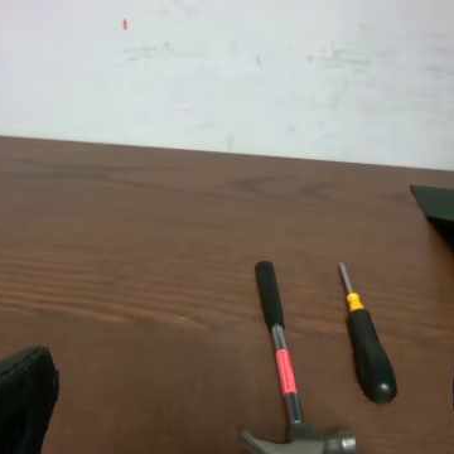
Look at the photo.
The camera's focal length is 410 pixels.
i need the depth for the screwdriver at pixel (373, 367)
Options: 28.0 cm | 15.1 cm | 8.2 cm

28.0 cm

In this picture, the screwdriver at pixel (373, 367) is left of the gripper or right?
Options: right | left

right

